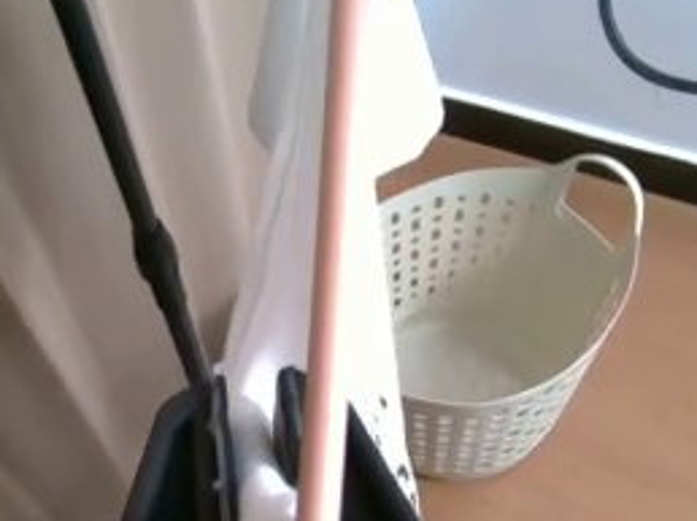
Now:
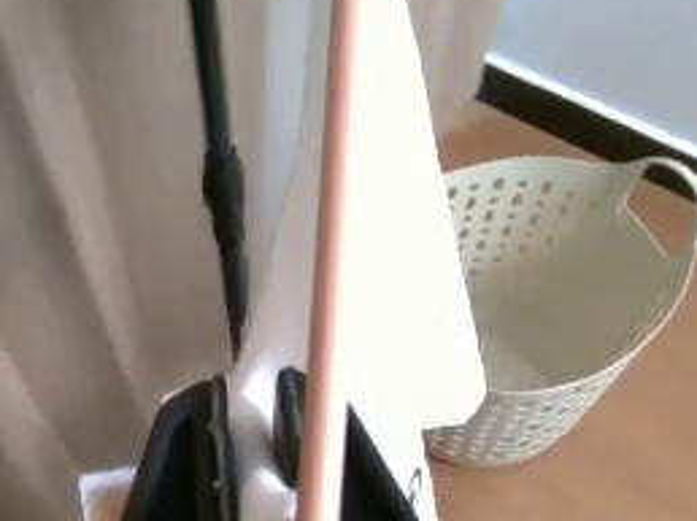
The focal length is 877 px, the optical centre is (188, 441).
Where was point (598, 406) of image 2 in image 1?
[573, 402]
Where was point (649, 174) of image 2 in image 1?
[583, 169]
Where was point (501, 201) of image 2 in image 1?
[444, 218]
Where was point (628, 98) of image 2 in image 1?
[550, 100]
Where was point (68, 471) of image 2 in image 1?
out of view
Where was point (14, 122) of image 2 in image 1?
out of view
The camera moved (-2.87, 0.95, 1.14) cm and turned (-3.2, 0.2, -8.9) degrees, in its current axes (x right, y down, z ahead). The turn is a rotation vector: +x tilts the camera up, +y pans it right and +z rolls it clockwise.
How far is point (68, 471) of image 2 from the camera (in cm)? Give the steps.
Match in image 1: out of view, so can't triangulate
Estimated depth ~ 132.9 cm
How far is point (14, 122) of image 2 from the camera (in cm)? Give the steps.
Match in image 1: out of view, so can't triangulate
Estimated depth ~ 75.5 cm
